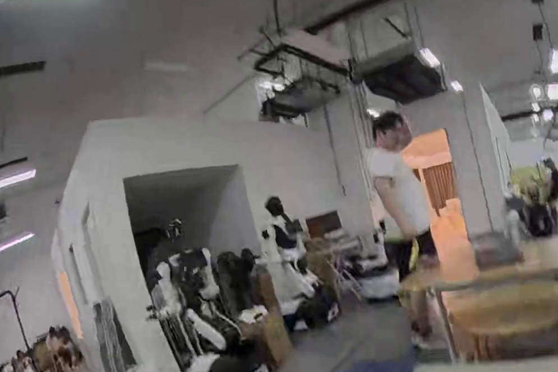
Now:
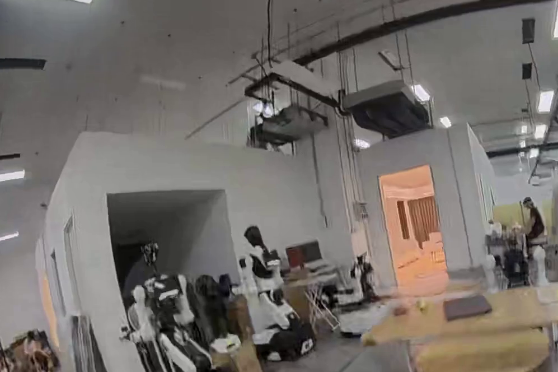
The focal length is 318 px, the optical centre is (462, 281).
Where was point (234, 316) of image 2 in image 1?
[258, 290]
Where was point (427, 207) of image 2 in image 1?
[443, 173]
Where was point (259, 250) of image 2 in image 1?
[281, 220]
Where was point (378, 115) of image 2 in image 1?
[390, 79]
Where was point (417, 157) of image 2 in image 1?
[432, 122]
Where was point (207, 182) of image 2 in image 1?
[222, 159]
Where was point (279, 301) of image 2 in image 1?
[303, 270]
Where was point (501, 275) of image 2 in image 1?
[525, 231]
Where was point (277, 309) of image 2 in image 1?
[302, 278]
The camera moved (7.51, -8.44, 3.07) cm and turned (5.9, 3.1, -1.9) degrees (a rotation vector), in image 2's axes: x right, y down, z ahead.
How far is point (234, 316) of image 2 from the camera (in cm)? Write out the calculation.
Match in image 1: (258, 290)
Lens distortion: too large to triangulate
Depth by eye ≈ 367.9 cm
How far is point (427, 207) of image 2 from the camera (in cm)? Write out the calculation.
Match in image 1: (443, 173)
Lens distortion: small
Without the rotation = (443, 173) rotated by (-5.9, -3.1, 1.9) degrees = (429, 207)
Disparity in x = 429 - 427 = 2 px, too small to triangulate
Depth by eye ≈ 655.1 cm
